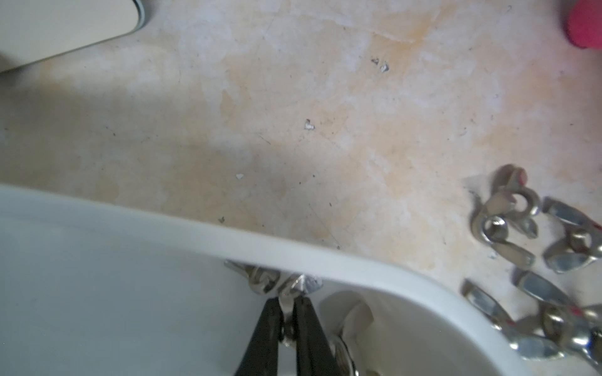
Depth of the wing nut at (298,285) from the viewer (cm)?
About 10.3 cm.
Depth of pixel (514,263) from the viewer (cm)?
About 10.1 cm.
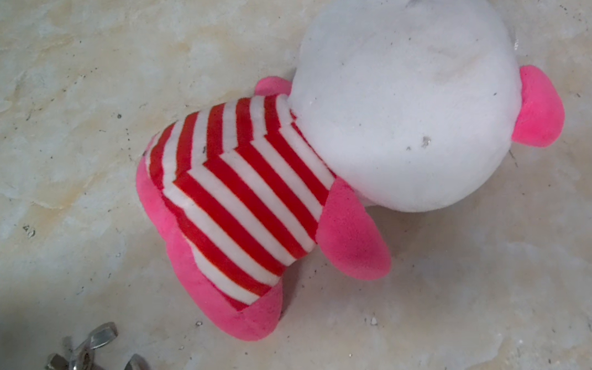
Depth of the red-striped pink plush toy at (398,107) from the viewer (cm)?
About 14.5 cm.
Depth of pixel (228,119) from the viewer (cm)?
About 17.1 cm.
